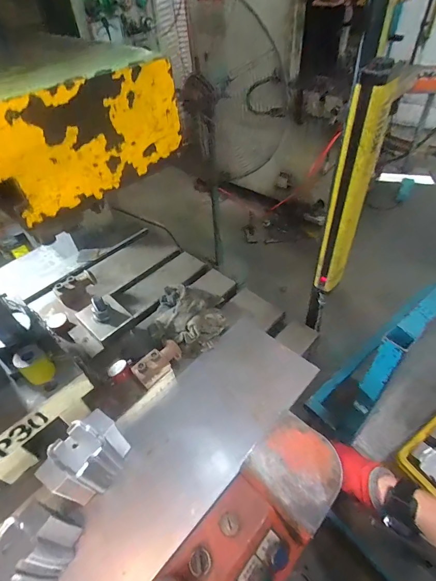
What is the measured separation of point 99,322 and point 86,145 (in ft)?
1.526

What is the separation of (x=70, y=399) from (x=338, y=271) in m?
0.497

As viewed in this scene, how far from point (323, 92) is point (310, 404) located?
166.9cm

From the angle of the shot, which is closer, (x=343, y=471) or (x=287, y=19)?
(x=343, y=471)

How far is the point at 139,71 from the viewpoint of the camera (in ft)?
0.752

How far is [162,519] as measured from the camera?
50.2 cm

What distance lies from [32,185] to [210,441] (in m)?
0.481

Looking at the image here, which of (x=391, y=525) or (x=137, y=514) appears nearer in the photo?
(x=391, y=525)

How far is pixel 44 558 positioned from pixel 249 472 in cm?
28.8

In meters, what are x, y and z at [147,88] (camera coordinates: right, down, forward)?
(-0.052, -0.150, 0.239)

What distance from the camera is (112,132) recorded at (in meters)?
0.237

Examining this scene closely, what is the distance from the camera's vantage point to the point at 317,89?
1781 millimetres

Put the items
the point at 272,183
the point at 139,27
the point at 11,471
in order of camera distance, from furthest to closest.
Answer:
1. the point at 272,183
2. the point at 139,27
3. the point at 11,471

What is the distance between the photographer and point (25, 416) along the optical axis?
18.13 inches

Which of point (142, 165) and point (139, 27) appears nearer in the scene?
point (142, 165)

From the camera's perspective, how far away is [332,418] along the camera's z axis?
0.820 metres

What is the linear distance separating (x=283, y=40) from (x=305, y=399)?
70.86 inches

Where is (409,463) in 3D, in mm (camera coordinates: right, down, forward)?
(367, 331, 619)

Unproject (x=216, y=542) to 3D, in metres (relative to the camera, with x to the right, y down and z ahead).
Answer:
(-0.003, 0.357, 0.456)

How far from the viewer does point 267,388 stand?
22.45 inches

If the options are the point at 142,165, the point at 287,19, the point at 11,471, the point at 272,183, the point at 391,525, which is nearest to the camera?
the point at 142,165

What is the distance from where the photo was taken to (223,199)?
101.16 inches

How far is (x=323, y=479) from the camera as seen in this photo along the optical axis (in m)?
0.468
